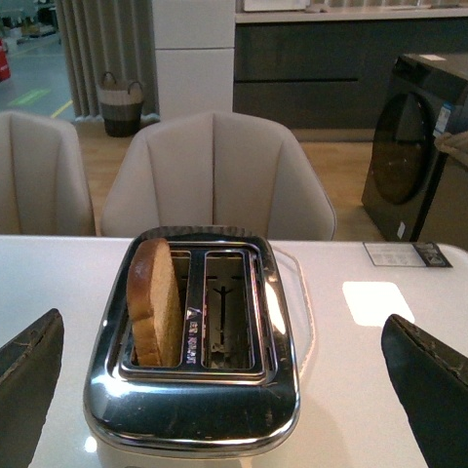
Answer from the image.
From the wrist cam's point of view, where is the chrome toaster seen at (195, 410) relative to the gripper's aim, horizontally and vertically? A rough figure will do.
left by 0 centimetres and down by 15 centimetres
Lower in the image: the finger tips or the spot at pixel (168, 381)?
the spot at pixel (168, 381)
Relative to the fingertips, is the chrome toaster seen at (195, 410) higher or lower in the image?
lower
